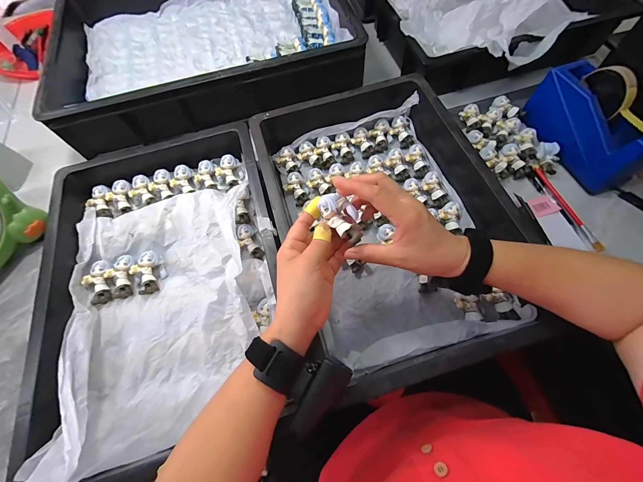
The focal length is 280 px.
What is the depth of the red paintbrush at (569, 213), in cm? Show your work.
Opposite edges: (533, 167), (601, 251)
Actual span across the view ≈ 17.2 cm
Span in the image = sqrt((601 - 533)^2 + (251 - 167)^2) = 108 px
Depth = focal length * actual span / span in the image = 280 * 17.2 / 108 = 44.6 cm
